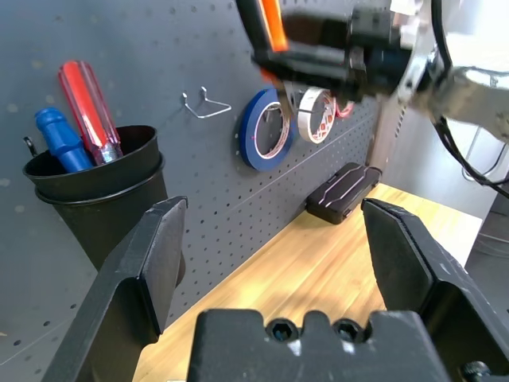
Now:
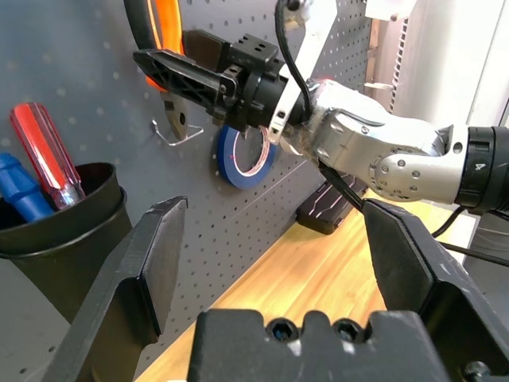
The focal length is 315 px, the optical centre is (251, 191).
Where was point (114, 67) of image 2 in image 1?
[154, 36]
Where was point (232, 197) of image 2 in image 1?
[249, 178]
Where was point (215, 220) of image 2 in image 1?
[230, 199]
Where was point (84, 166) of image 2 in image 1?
[124, 128]
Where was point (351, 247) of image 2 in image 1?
[359, 238]
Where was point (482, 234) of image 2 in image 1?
[482, 240]
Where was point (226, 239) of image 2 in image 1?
[239, 219]
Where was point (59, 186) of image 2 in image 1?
[100, 144]
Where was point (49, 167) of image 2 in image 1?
[92, 125]
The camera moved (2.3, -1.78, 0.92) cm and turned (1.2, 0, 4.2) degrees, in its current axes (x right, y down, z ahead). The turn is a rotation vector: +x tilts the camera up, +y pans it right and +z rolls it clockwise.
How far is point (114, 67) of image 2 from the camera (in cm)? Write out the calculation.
In image 1: (154, 36)
Lens distortion: small
Corrected for the turn = (154, 36) rotated by (-1.2, 0, -4.2) degrees = (144, 52)
Disparity in x = 144 - 114 = 30 px
Pixels from centre = 144 - 251 = -107 px
Depth = (focal length * move right - pixels from centre * move ahead) / disparity = (315 * 2.3 - (-107) * 0.92) / 30 = (724.5 - (-98.44)) / 30 = 822.94 / 30 = 27.4 cm
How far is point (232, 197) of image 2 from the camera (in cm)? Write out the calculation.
In image 1: (249, 178)
Lens distortion: small
Corrected for the turn = (249, 178) rotated by (-1.2, 0, -4.2) degrees = (248, 185)
Disparity in x = 248 - 232 = 16 px
Pixels from centre = 248 - 251 = -3 px
Depth = (focal length * move right - pixels from centre * move ahead) / disparity = (315 * 2.3 - (-3) * 0.92) / 16 = (724.5 - (-2.76)) / 16 = 727.26 / 16 = 45.5 cm
